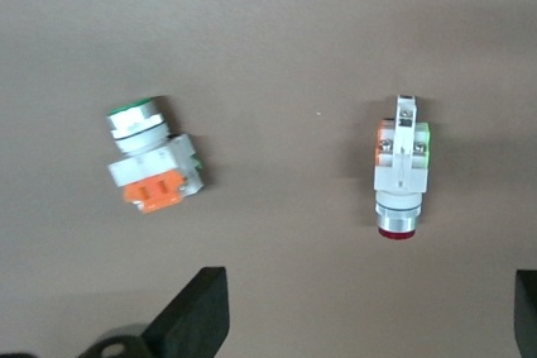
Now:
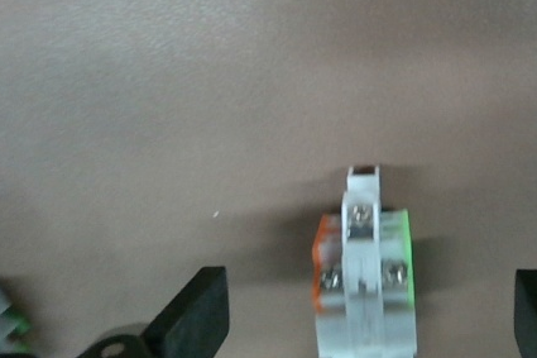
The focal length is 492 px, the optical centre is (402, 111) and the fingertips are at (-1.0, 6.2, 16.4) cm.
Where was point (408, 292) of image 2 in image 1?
[426, 158]
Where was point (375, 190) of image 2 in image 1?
[413, 106]
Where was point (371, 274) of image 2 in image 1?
[408, 146]
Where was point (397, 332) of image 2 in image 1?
[417, 179]
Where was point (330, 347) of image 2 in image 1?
[380, 183]
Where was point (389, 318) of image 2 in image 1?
[414, 170]
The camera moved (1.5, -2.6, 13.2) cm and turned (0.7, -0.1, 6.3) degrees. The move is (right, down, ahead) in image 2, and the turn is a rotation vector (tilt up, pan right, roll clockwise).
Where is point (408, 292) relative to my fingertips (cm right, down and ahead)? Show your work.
Same point in image 1: (426, 158)
Lens distortion: small
Corrected for the turn = (426, 158) rotated by (-0.7, 0.1, -6.3) degrees = (432, 161)
Parallax in y = 161 - 292 = -131 px
Pixels from centre = 161 - 111 = 50 px
Depth = (focal length * move down - pixels from centre * move ahead) / parallax = (492 * (-2.6) - 50 * 13.2) / (-131) = (-1279.2 - 660) / (-131) = -1939.2 / (-131) = 14.8 cm
Right of the camera = (x - centre x) * depth / focal length = (408 - 402) * 14.8 / 492 = 0.2 cm
Down from the camera = (y - centre y) * depth / focal length = (292 - 111) * 14.8 / 492 = 5.4 cm
Offset = (right, down, depth) - fingertips = (0.2, 5.4, 14.8) - (-1.0, 6.2, 16.4) = (1.2, -0.8, -1.6) cm
Between the fingers? yes
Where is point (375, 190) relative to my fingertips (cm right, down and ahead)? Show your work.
Same point in image 1: (413, 106)
Lens distortion: small
Corrected for the turn = (413, 106) rotated by (-0.7, 0.1, -6.3) degrees = (414, 111)
Parallax in y = 111 - 190 = -79 px
Pixels from centre = 111 - 111 = 0 px
Depth = (focal length * move down - pixels from centre * move ahead) / parallax = (492 * (-2.6) - 0 * 13.2) / (-79) = (-1279.2 - 0) / (-79) = -1279.2 / (-79) = 16.2 cm
Right of the camera = (x - centre x) * depth / focal length = (375 - 402) * 16.2 / 492 = -0.9 cm
Down from the camera = (y - centre y) * depth / focal length = (190 - 111) * 16.2 / 492 = 2.6 cm
Offset = (right, down, depth) - fingertips = (-0.9, 2.6, 16.2) - (-1.0, 6.2, 16.4) = (0.1, -3.6, -0.2) cm
Between the fingers? no
